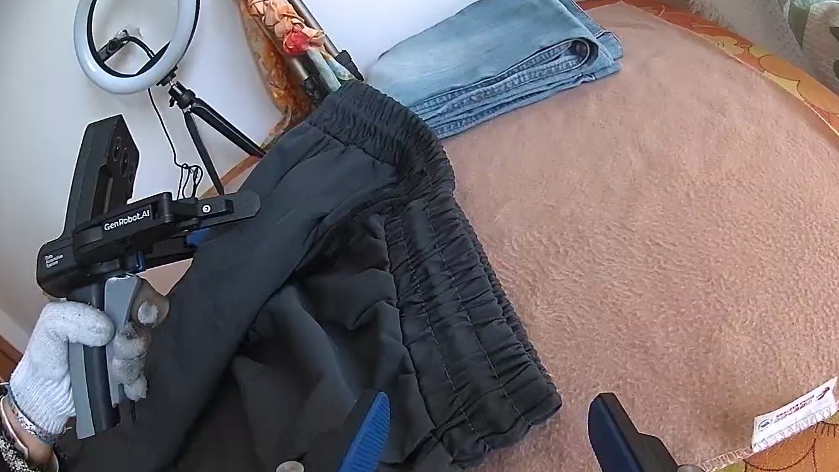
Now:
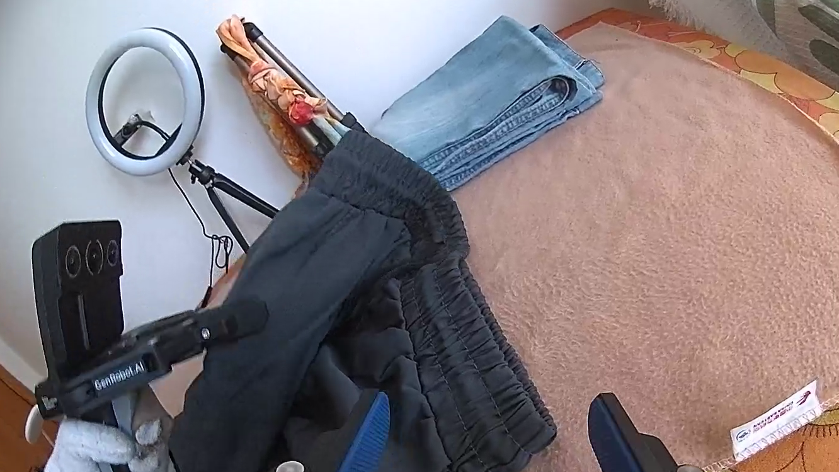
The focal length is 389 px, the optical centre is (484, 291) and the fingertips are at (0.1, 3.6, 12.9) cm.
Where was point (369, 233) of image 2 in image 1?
[354, 169]
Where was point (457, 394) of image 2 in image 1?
[446, 349]
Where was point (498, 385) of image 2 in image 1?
[495, 343]
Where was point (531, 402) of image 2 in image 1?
[535, 365]
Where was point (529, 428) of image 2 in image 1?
[533, 394]
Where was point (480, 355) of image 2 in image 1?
[475, 306]
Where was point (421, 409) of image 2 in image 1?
[402, 363]
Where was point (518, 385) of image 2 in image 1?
[519, 345]
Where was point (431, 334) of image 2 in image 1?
[420, 280]
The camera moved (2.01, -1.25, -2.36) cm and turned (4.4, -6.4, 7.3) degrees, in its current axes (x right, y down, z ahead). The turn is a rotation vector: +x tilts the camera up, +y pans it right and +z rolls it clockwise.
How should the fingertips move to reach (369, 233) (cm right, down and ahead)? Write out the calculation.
Match in image 1: (354, 169)
Lens distortion: too large to triangulate
Depth ≈ 25.3 cm
Right of the camera ≈ -7.8 cm
Down from the camera ≈ -3.9 cm
From the fingertips = (right, down, depth) - fingertips = (-7.8, -3.9, 25.3) - (0.1, 3.6, 12.9) = (-7.9, -7.5, 12.4) cm
Between the fingers? no
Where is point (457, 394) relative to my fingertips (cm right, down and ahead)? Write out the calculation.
Match in image 1: (446, 349)
Lens distortion: small
Corrected for the turn = (446, 349) rotated by (-4.4, 6.4, -7.3) degrees = (499, 381)
Parallax in x = 499 - 457 = 42 px
Pixels from centre = 499 - 484 = 15 px
Depth = (focal length * move right - pixels from centre * move ahead) / parallax = (389 * 2.01 - 15 * (-2.36)) / 42 = (781.89 - (-35.4)) / 42 = 817.29 / 42 = 19.5 cm
Right of the camera = (x - centre x) * depth / focal length = (457 - 484) * 19.5 / 389 = -1.4 cm
Down from the camera = (y - centre y) * depth / focal length = (394 - 291) * 19.5 / 389 = 5.2 cm
From the fingertips = (right, down, depth) - fingertips = (-1.4, 5.2, 19.5) - (0.1, 3.6, 12.9) = (-1.5, 1.6, 6.6) cm
Between the fingers? no
